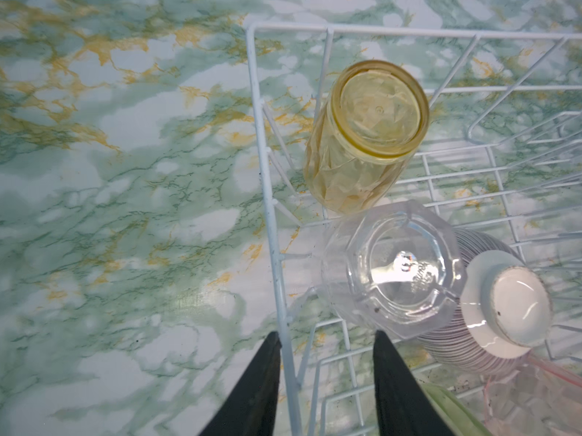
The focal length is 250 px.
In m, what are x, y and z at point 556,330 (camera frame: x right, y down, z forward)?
(0.282, 0.113, 0.232)

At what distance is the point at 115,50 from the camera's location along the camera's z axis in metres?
0.262

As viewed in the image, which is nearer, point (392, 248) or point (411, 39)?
point (392, 248)

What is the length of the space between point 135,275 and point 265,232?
10.9 cm

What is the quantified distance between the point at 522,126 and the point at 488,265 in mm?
240

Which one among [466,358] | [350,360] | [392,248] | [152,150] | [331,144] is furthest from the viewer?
[152,150]

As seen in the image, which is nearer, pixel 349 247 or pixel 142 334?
pixel 349 247

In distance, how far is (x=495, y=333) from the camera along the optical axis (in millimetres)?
161

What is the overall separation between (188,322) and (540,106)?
47.6cm

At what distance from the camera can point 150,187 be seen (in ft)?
0.789

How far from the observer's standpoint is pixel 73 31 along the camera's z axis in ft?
0.862

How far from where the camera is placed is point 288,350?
0.104 m

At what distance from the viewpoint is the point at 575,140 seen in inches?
10.64

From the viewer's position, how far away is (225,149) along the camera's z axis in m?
0.250

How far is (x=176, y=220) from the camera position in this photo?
23.7cm

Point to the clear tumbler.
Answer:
(392, 269)

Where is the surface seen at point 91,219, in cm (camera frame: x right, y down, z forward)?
(-16.4, -0.1, 23.4)

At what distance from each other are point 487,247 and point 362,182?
0.110 metres
